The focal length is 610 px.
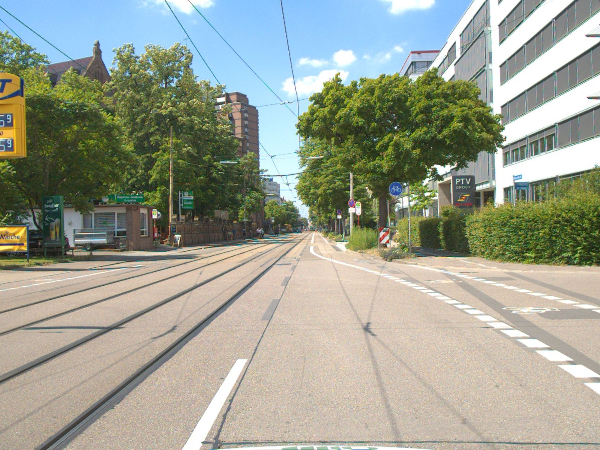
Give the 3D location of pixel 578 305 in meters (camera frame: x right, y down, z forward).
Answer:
(4.91, 1.35, 10.71)

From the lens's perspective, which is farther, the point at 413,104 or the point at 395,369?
the point at 413,104

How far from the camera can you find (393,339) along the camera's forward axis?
8.00 m

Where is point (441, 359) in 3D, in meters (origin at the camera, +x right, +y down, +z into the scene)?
(1.60, 1.44, 6.84)

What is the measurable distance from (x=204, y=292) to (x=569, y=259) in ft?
38.6

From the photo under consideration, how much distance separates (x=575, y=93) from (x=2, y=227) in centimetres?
3135

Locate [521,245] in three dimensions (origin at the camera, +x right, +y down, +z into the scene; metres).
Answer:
(7.69, 0.68, 21.03)

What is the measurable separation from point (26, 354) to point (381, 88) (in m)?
23.1

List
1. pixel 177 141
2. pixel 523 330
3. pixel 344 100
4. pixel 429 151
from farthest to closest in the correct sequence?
pixel 177 141
pixel 344 100
pixel 429 151
pixel 523 330

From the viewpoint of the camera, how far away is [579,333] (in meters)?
8.19

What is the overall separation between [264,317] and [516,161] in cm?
3865

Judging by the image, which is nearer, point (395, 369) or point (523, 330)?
point (395, 369)

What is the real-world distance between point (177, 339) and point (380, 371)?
3439mm

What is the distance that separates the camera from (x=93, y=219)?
4698 centimetres

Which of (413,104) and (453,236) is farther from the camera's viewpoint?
(453,236)

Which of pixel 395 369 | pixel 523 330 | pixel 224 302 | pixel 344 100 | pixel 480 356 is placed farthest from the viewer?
pixel 344 100

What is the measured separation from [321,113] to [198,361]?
26171 millimetres

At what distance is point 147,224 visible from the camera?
51505 millimetres

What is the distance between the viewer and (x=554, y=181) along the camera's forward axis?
38098 mm

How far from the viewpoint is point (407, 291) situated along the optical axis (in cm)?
1378

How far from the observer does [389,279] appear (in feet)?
56.2

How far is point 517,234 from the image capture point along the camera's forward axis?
21288 millimetres

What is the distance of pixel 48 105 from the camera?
107 feet
